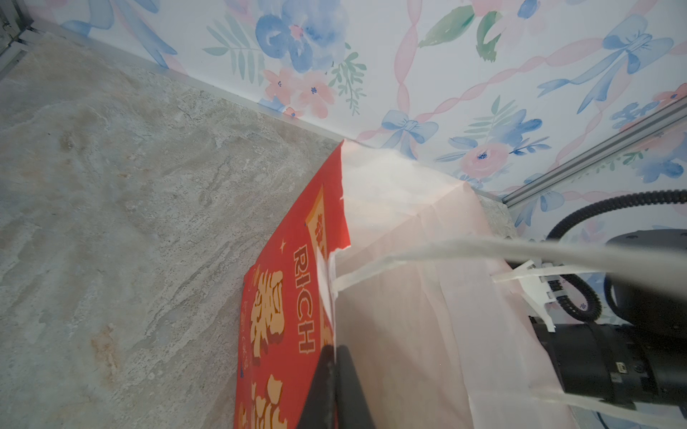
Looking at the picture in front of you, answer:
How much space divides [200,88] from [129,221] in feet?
0.878

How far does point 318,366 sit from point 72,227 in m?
0.356

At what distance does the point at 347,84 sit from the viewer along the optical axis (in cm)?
48.3

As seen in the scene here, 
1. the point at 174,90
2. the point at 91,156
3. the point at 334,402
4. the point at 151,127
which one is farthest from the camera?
the point at 174,90

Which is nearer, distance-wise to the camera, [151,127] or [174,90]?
[151,127]

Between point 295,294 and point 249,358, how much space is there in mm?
110

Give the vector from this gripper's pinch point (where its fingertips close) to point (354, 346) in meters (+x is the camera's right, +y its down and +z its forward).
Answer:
(0.018, 0.076, 0.163)

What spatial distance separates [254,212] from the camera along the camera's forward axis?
382 mm

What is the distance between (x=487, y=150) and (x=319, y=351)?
2.415 ft

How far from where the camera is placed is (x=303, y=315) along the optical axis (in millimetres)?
107

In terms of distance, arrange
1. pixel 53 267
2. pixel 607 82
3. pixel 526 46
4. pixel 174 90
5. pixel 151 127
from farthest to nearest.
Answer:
pixel 607 82, pixel 526 46, pixel 174 90, pixel 151 127, pixel 53 267

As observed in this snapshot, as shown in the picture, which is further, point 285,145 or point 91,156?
point 285,145

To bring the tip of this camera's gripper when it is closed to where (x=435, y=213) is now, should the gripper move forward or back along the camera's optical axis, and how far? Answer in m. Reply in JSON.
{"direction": "forward", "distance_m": 0.101}

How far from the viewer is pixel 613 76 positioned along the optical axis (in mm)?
496

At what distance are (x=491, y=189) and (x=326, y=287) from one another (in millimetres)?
882

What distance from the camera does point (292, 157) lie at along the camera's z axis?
464 mm

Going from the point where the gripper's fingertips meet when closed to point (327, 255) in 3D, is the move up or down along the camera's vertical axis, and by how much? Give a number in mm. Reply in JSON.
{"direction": "up", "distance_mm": 37}

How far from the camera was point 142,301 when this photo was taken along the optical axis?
0.275 meters

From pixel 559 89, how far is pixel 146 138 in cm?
78.6

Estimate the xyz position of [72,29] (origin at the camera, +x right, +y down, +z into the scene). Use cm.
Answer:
(-42.6, -28.7, 38.6)

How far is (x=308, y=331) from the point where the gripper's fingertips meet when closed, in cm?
1.6

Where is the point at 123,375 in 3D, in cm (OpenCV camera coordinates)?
(-21.8, 14.8, 24.3)

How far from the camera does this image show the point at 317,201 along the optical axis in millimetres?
119

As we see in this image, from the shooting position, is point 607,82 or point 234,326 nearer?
point 234,326

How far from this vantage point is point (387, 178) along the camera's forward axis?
16.2 centimetres

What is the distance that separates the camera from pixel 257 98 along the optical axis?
494 mm

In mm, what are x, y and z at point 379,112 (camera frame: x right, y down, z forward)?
(93, -228, 541)
